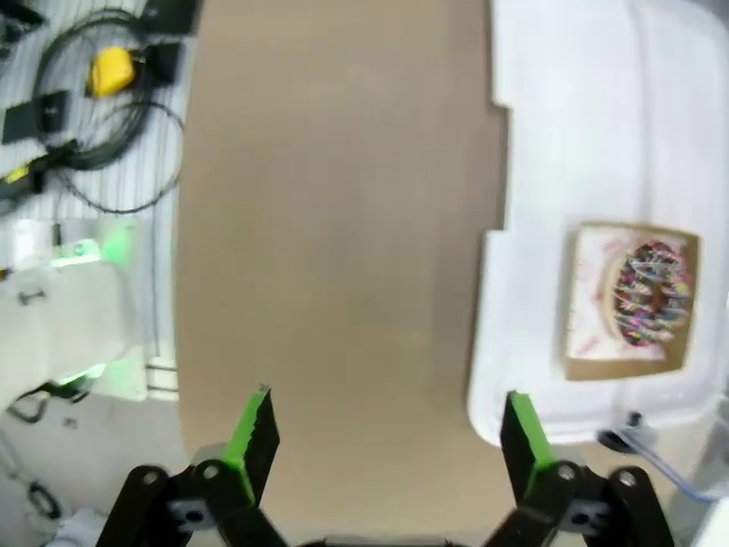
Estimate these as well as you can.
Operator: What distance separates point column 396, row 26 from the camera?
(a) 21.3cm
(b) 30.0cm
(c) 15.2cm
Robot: b
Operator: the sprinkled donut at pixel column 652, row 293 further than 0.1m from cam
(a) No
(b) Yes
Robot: b
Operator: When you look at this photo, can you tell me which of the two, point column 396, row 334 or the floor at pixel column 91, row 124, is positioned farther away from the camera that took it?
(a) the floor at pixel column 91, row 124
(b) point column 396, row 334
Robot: a
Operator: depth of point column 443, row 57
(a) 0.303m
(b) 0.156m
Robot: a
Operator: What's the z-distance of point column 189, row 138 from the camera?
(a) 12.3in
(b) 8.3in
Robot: a
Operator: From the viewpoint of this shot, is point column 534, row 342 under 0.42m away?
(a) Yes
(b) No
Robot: a
